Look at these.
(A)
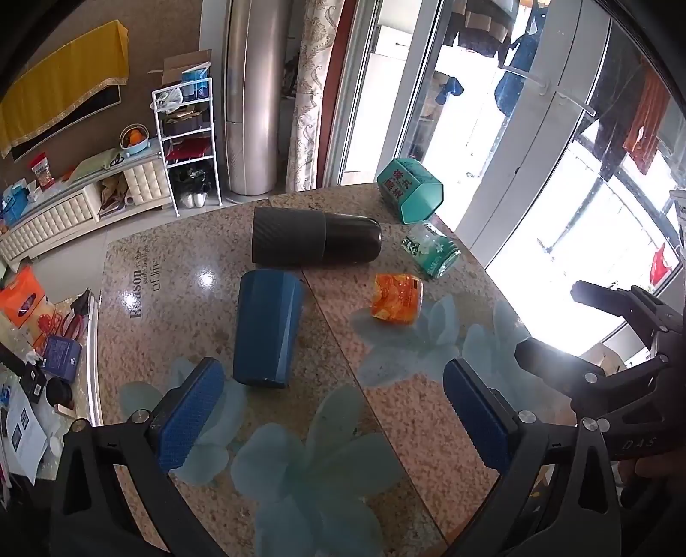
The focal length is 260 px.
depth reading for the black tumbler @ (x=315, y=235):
0.327 meters.
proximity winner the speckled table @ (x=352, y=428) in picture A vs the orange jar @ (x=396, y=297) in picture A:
The speckled table.
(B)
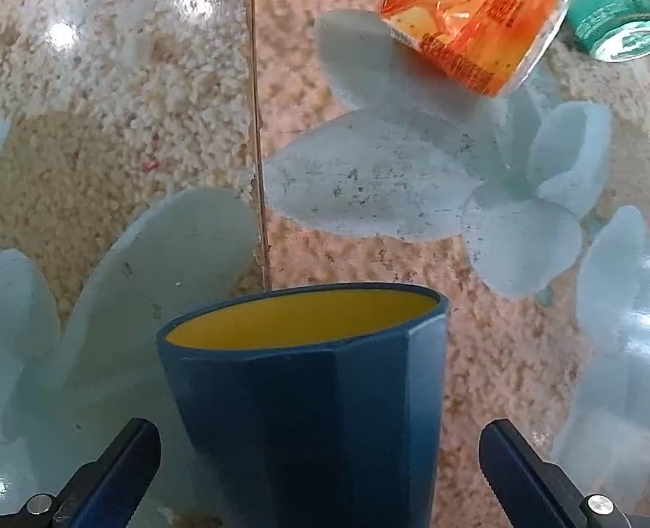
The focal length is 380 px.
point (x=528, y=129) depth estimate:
0.160 meters.
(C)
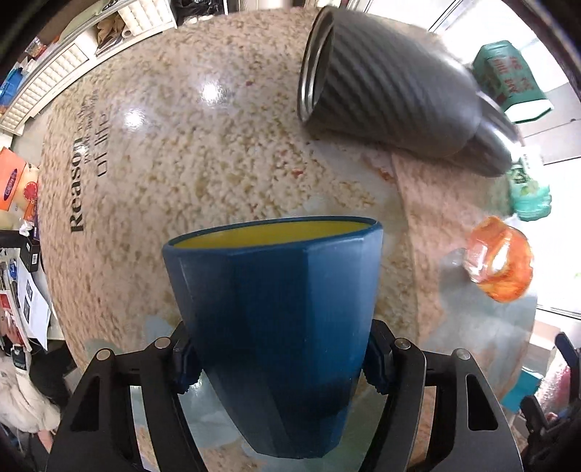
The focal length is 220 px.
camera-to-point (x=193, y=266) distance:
0.051 meters.
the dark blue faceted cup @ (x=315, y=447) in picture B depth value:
0.066 meters.
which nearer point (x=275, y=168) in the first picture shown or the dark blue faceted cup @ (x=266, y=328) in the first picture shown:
The dark blue faceted cup @ (x=266, y=328) in the first picture shown.
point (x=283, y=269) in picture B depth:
0.139 meters.
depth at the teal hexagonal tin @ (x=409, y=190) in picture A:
0.419 meters.
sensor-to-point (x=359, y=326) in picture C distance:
0.064 meters.
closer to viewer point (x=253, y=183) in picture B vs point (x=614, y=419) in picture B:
Point (x=253, y=183) in picture B.
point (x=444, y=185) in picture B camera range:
0.151 meters.
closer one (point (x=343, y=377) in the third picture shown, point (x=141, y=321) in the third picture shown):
Point (x=343, y=377) in the third picture shown.
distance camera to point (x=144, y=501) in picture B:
0.126 meters.
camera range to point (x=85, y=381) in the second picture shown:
0.125 meters.
